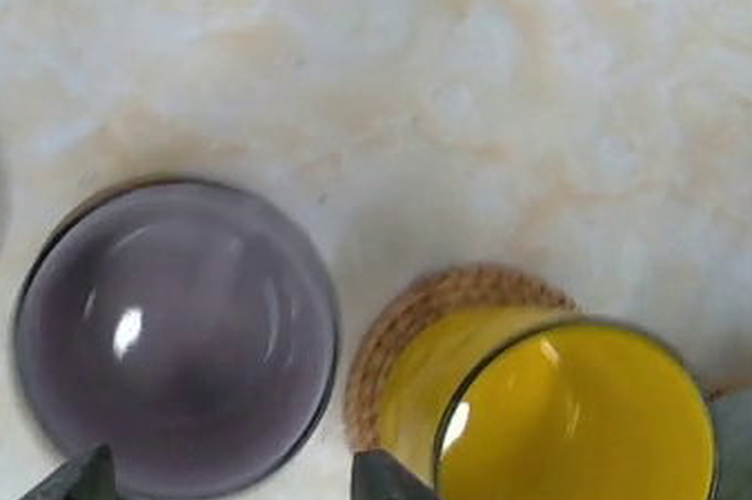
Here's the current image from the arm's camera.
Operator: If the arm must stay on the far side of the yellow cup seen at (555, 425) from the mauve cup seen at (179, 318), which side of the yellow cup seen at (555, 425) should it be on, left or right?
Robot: Right.
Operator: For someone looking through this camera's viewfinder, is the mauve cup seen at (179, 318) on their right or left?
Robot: Left.
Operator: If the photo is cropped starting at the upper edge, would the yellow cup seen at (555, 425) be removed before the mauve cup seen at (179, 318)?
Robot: No.
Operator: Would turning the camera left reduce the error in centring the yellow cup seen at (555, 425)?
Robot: No.
